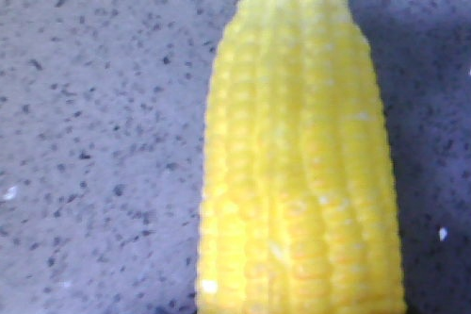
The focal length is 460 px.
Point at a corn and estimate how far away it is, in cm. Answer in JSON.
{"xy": [300, 294], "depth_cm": 8.3}
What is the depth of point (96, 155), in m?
0.139
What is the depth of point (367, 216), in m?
0.090
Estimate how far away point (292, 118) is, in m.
0.090
